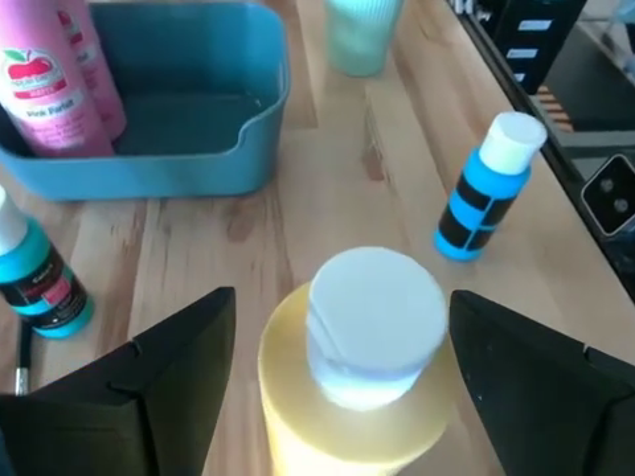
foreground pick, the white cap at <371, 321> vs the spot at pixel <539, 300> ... white cap at <371, 321>
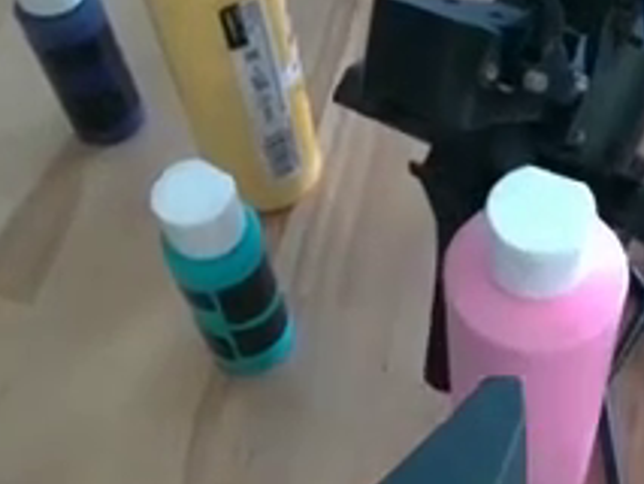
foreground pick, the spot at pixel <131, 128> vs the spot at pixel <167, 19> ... spot at pixel <167, 19>
